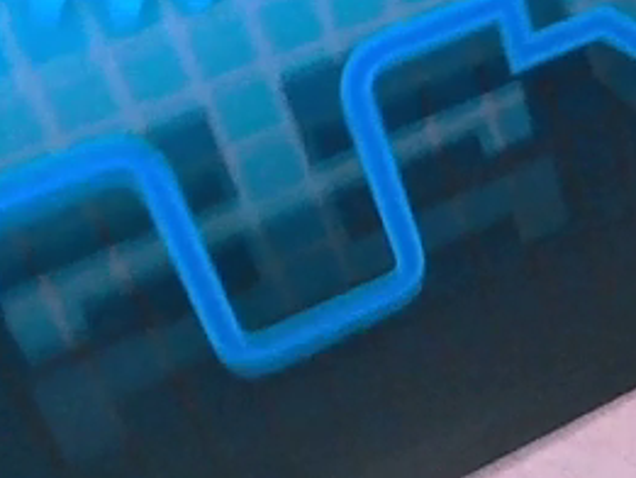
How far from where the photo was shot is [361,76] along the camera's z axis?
523mm

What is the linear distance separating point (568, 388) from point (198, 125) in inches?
11.86

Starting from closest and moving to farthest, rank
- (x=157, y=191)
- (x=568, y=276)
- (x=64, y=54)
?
(x=64, y=54), (x=157, y=191), (x=568, y=276)

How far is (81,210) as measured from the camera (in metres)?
0.506

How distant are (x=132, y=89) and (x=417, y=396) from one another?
25.2cm

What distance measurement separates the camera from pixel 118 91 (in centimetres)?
49.3

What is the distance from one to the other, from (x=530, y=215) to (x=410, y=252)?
0.080 metres

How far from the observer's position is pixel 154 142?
50.6 centimetres

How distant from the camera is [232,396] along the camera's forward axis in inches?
21.98

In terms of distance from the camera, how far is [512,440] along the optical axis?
620 mm

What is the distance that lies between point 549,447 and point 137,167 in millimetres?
320

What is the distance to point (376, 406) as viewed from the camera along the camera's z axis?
58.5 centimetres

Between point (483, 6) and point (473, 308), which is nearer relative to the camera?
point (483, 6)

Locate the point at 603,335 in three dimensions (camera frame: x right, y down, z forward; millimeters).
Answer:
(190, 64, 616)

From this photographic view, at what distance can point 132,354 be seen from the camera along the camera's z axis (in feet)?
1.756

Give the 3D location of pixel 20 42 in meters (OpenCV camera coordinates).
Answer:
(-0.141, -0.094, 0.475)

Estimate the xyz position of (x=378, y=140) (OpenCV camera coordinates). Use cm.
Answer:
(3.5, -5.6, 53.7)

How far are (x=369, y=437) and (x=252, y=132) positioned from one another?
0.205 metres

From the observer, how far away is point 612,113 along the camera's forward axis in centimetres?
57.0

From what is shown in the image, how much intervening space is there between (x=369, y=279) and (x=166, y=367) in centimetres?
12.4

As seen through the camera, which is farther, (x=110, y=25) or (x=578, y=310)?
(x=578, y=310)

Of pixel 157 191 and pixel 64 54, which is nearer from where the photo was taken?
pixel 64 54

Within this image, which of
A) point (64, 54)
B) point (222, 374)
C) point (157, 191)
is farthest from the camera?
point (222, 374)
